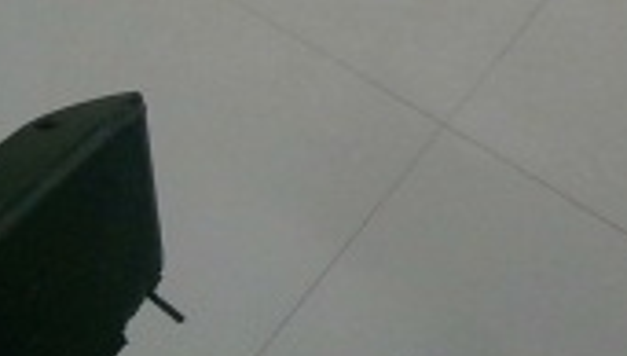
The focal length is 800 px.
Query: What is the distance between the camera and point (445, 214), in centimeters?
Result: approximately 20.6 cm
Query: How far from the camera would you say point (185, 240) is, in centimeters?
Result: approximately 22.7 cm
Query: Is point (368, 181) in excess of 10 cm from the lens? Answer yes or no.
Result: yes
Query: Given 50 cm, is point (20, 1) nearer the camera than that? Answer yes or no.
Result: yes
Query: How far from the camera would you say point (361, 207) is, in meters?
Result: approximately 0.214 m
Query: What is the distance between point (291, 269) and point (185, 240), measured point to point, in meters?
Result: approximately 0.032 m
